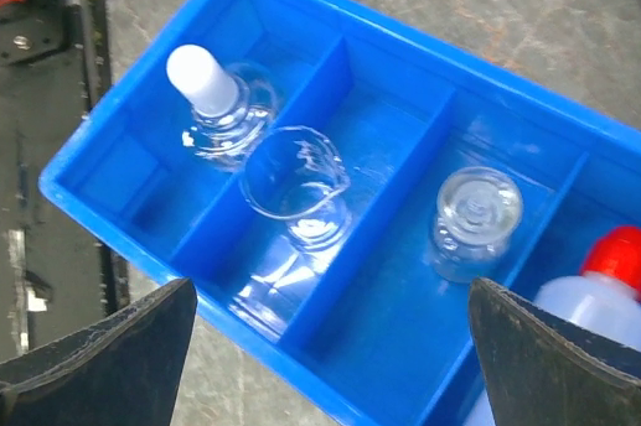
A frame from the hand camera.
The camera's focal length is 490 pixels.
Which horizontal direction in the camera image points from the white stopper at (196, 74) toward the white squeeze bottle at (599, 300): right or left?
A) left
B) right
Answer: B
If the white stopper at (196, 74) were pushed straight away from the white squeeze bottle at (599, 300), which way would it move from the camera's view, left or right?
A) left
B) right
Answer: A
